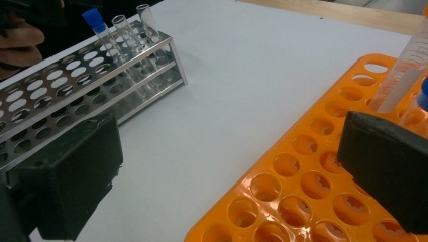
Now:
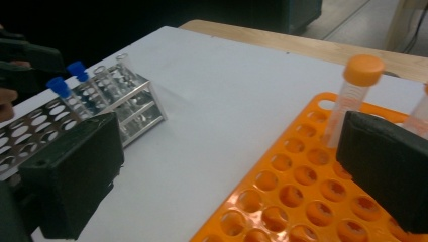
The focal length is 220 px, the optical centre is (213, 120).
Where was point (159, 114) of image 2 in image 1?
[179, 77]
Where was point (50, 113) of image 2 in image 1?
[67, 68]
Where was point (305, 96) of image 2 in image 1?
[341, 64]
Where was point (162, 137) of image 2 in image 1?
[181, 101]
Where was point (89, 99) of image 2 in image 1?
[106, 54]
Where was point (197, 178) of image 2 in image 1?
[219, 144]
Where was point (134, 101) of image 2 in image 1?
[153, 60]
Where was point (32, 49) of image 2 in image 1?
out of view
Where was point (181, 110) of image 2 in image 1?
[201, 74]
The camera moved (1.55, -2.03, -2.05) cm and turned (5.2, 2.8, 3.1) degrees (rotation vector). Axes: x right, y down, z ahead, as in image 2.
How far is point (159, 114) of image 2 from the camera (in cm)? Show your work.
In image 1: (179, 77)
Lens distortion: small
With the camera's turn undone = (179, 77) rotated by (-5.2, -2.8, -3.1) degrees = (167, 99)
Parallax in y = 99 - 114 = -15 px
Pixels from centre = 99 - 120 = -21 px
Depth = (focal length * move down - pixels from centre * move ahead) / parallax = (220 * (-2.03) - (-21) * (-2.05)) / (-15) = (-446.6 - 43.05) / (-15) = -489.65 / (-15) = 32.6 cm
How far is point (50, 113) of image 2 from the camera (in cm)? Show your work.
In image 1: (67, 68)
Lens distortion: small
With the camera's turn undone = (67, 68) rotated by (-5.2, -2.8, -3.1) degrees = (51, 96)
Parallax in y = 96 - 113 = -17 px
Pixels from centre = 96 - 120 = -24 px
Depth = (focal length * move down - pixels from centre * move ahead) / parallax = (220 * (-2.03) - (-24) * (-2.05)) / (-17) = (-446.6 - 49.2) / (-17) = -495.8 / (-17) = 29.2 cm
